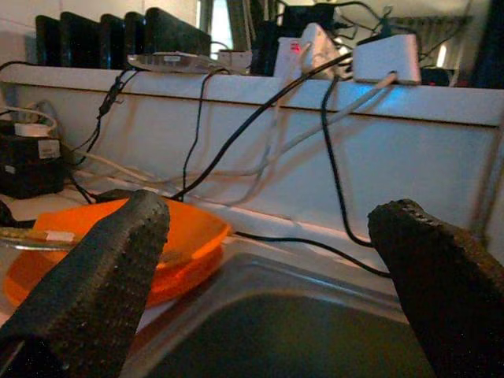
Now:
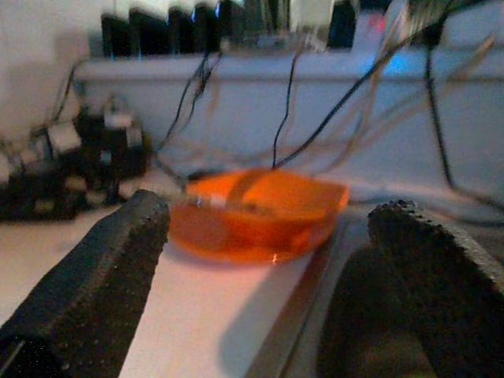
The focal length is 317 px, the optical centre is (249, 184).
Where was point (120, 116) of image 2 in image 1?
[34, 125]
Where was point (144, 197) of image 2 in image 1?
on the gripper
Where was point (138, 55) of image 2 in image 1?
[68, 61]
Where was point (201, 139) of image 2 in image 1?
[120, 156]
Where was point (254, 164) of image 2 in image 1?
[168, 187]
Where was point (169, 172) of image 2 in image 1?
[83, 192]
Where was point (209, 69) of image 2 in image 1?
[124, 82]
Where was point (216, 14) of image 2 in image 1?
[144, 24]
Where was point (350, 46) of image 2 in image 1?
[271, 70]
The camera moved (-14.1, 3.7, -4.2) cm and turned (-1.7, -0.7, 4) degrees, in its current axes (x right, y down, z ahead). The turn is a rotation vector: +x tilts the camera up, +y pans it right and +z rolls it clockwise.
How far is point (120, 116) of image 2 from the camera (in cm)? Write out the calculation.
Match in image 1: (34, 125)
Lens distortion: small
With the camera's turn undone = (34, 125) rotated by (1.7, 0.7, -4) degrees = (35, 131)
Disparity in x = 35 - 120 = -85 px
Pixels from centre = 35 - 249 = -214 px
Depth = (focal length * move right - pixels from centre * move ahead) / disparity = (317 * (-14.1) - (-214) * (-4.2)) / (-85) = (-4469.7 - 898.8) / (-85) = -5368.5 / (-85) = 63.2 cm
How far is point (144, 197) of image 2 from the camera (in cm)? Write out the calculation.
Match in image 1: it moves with the camera, so can't triangulate
Estimated depth: about 9.2 cm
